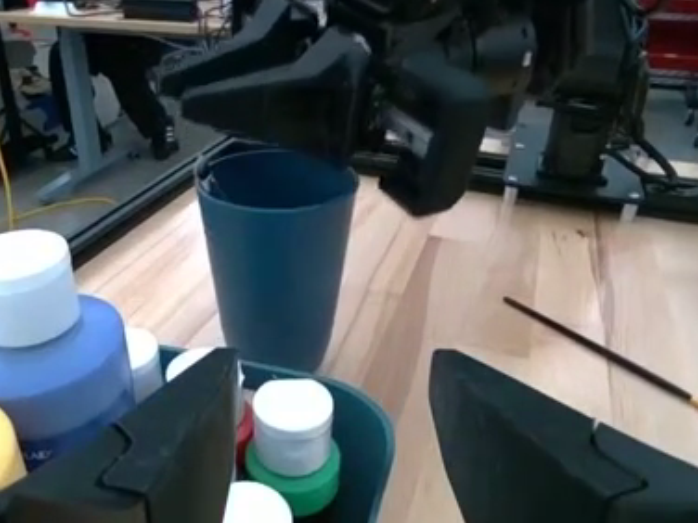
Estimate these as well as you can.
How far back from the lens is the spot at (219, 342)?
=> 389 mm.
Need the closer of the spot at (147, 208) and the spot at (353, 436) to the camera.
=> The spot at (353, 436).
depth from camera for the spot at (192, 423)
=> 74 mm.
